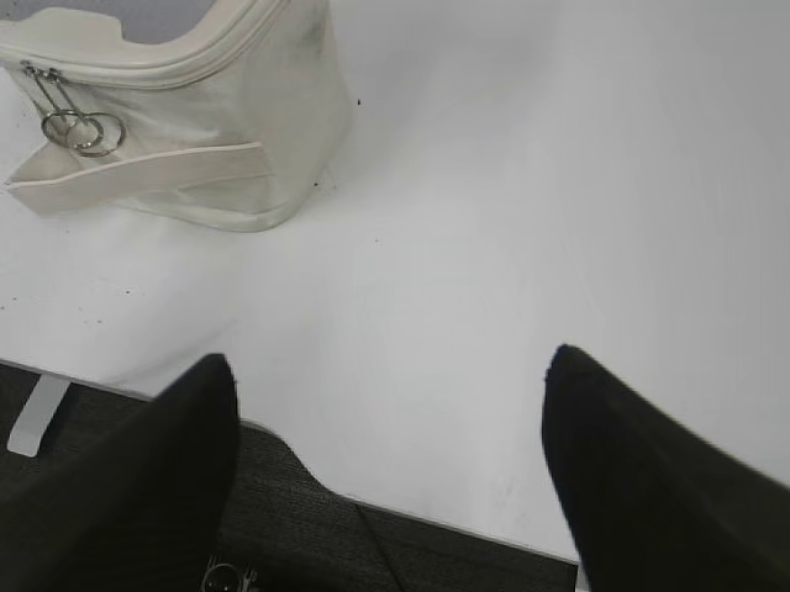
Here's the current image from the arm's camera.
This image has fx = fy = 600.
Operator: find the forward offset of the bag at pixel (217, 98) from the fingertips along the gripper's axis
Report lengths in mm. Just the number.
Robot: 226
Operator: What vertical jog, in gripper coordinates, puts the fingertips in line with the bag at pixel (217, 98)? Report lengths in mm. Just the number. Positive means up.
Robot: 26
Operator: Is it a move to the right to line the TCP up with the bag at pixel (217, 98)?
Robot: Nope.
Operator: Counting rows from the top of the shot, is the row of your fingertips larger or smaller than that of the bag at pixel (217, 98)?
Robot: Larger.
